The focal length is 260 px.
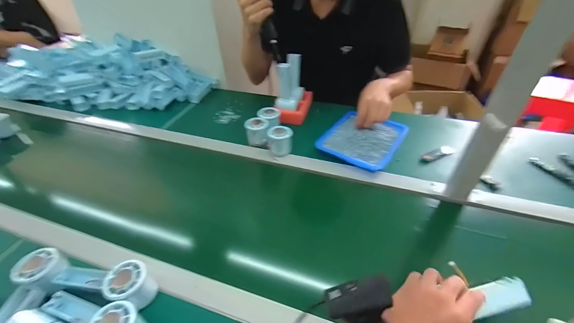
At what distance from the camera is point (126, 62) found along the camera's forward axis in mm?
963

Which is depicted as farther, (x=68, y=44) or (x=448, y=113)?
(x=448, y=113)

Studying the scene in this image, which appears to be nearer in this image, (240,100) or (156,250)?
(240,100)

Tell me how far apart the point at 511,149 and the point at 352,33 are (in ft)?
1.675

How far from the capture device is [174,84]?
36.12 inches

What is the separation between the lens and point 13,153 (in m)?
0.865

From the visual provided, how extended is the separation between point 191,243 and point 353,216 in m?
0.950

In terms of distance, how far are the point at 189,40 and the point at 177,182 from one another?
0.807 metres

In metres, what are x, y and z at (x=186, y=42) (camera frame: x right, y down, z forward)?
(-0.569, -0.673, 1.492)

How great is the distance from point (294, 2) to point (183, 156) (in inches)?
35.03

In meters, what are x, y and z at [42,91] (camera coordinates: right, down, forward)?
(-0.945, -0.268, 1.019)

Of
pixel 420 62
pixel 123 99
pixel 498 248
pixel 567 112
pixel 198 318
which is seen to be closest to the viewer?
pixel 198 318

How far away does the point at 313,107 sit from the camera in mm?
876

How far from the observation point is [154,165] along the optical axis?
4.306 feet

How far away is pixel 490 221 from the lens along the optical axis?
0.551 m

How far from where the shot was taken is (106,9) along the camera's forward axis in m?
1.078

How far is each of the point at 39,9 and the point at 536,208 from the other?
8.353 feet

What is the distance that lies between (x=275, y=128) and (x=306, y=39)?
0.350 meters

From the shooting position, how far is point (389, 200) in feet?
3.358

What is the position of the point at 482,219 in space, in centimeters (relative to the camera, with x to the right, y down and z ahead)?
(41.5, 12.3, 55.9)

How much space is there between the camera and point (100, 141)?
3.515 ft

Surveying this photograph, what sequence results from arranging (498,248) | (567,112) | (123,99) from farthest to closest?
(567,112) > (123,99) > (498,248)

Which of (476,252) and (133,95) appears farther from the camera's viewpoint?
(133,95)
